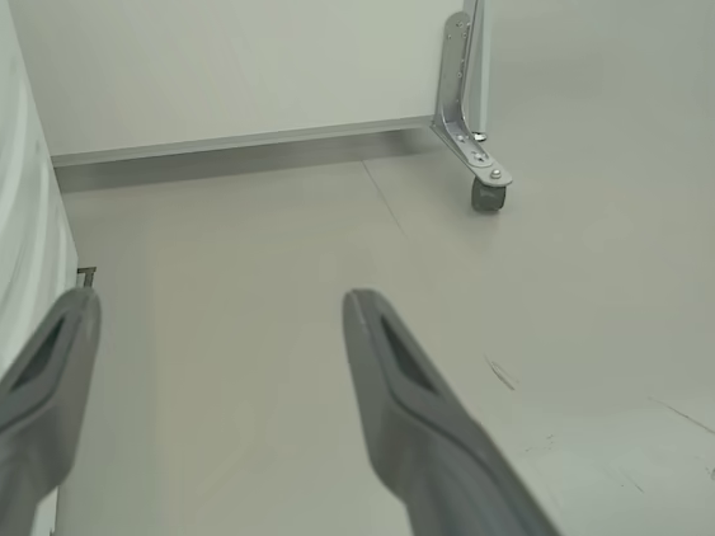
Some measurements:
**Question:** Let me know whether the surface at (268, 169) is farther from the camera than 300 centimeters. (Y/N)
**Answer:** N

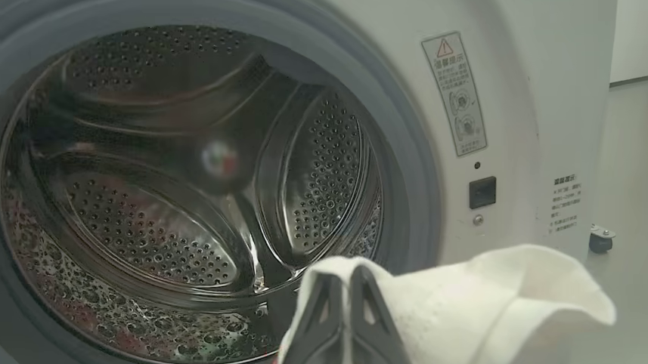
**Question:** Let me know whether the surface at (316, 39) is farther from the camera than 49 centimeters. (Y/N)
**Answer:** N

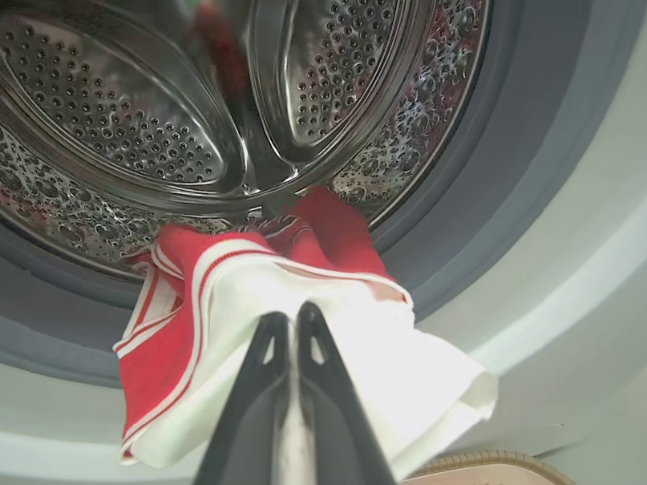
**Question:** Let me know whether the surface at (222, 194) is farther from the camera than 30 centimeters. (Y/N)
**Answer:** Y

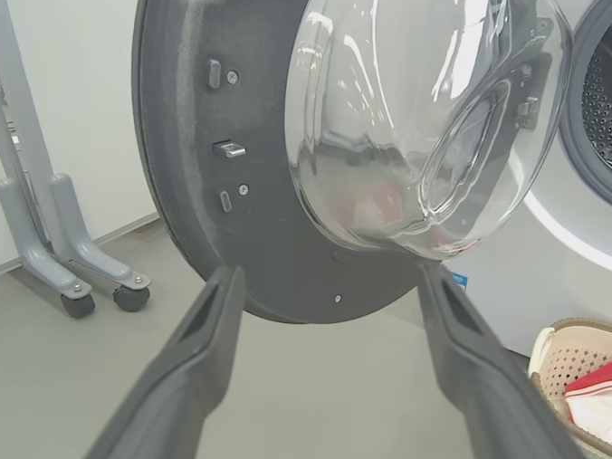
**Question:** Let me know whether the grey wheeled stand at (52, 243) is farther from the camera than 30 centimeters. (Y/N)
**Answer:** Y

